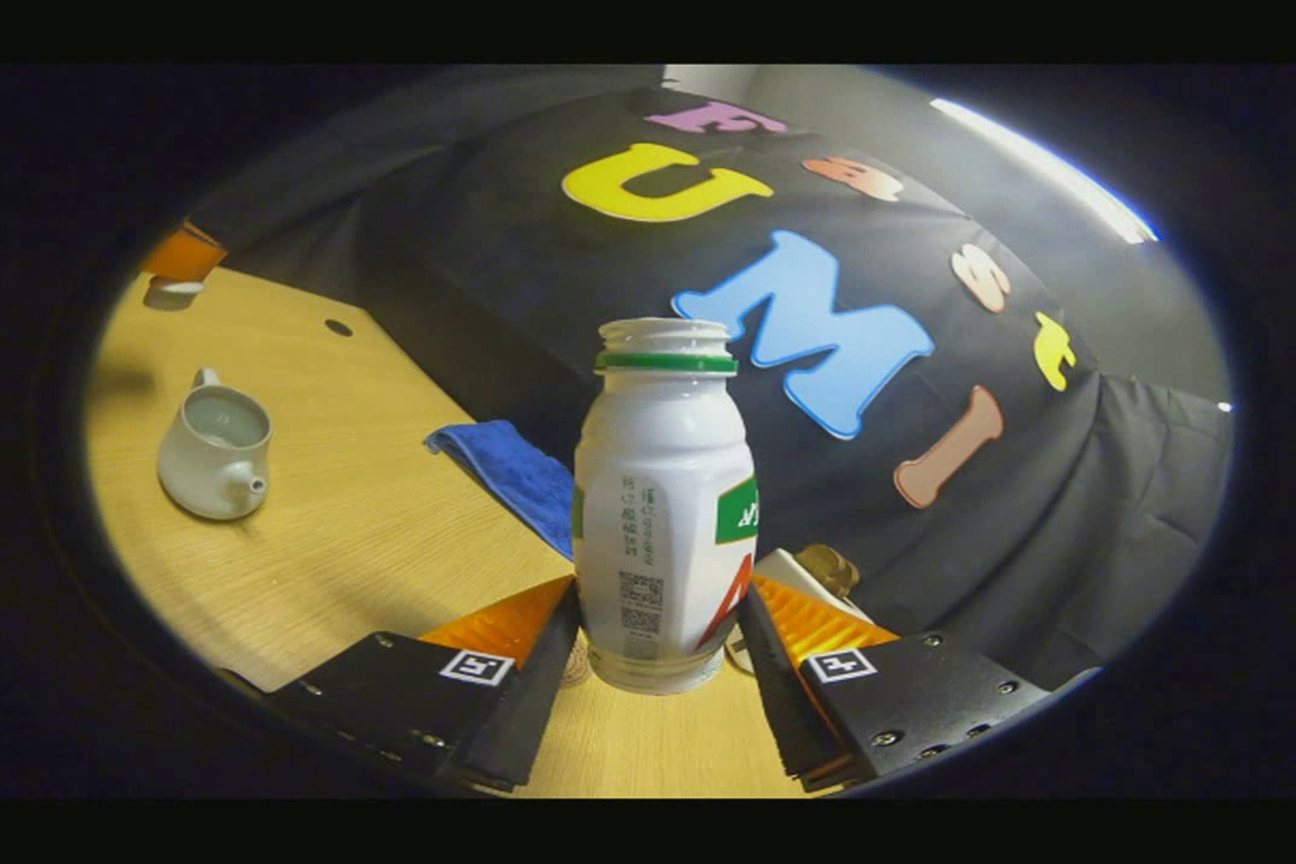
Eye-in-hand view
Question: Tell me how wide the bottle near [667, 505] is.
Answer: The real width of the bottle near [667, 505] is roughly 52 millimeters.

